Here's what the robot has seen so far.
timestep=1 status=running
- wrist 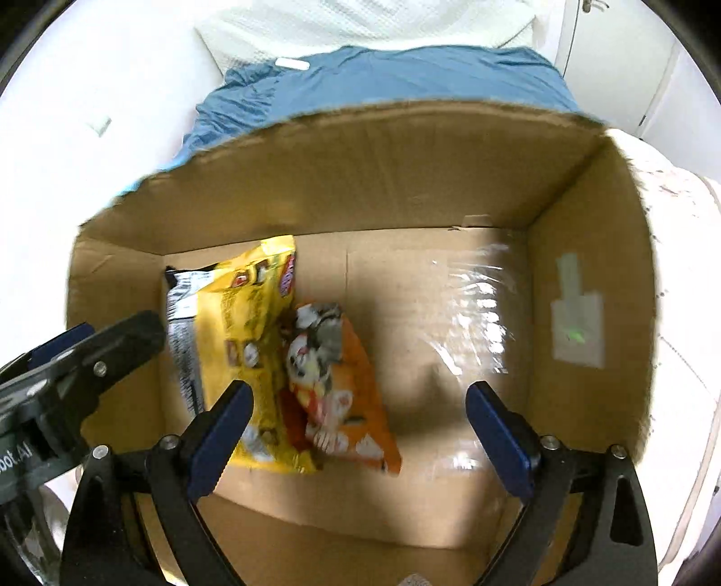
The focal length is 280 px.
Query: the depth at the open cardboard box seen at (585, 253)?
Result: About 8.2 cm
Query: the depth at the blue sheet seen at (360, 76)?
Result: About 73.5 cm
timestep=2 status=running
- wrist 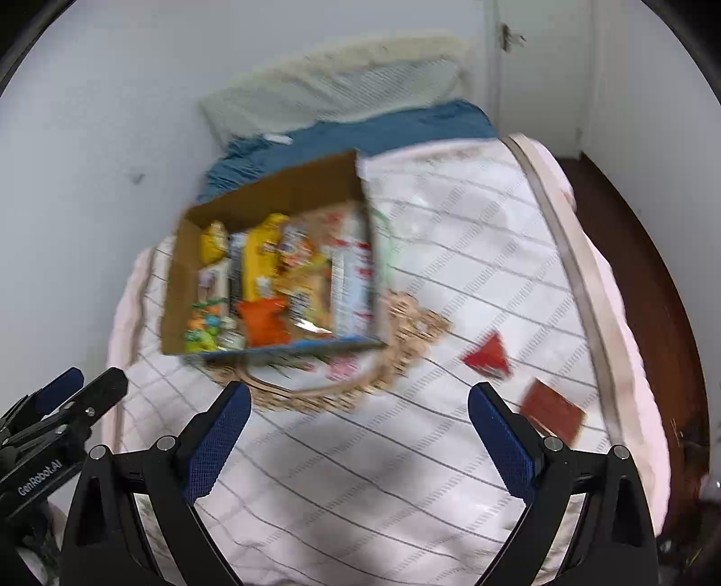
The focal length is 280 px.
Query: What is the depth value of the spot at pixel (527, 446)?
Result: About 6.3 cm
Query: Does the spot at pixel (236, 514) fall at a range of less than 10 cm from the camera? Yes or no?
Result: No
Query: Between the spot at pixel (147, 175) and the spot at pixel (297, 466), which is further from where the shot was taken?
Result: The spot at pixel (147, 175)
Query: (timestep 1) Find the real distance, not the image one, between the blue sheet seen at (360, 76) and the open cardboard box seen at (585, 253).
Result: About 102.3 cm
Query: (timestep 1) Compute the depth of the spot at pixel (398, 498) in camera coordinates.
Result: About 15.6 cm
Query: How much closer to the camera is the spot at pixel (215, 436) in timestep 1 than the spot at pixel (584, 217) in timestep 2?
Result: 114.8 cm
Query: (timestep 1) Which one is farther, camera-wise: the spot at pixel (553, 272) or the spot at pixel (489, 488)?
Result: The spot at pixel (489, 488)
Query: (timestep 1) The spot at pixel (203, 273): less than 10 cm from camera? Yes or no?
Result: No
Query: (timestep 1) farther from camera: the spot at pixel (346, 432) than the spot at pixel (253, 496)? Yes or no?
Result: No
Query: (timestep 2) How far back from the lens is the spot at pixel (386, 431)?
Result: About 29.3 cm
